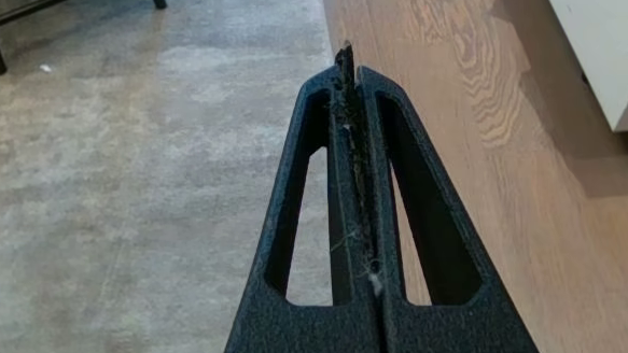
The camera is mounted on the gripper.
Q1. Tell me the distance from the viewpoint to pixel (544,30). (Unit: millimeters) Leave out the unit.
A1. 1582

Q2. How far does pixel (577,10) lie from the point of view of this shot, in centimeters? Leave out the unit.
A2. 134.9

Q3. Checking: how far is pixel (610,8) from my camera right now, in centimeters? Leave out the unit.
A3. 122.6

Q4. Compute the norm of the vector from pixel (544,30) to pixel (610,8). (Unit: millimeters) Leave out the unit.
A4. 358

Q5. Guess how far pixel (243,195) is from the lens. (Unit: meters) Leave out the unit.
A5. 1.338

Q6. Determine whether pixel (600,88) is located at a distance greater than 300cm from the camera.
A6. no

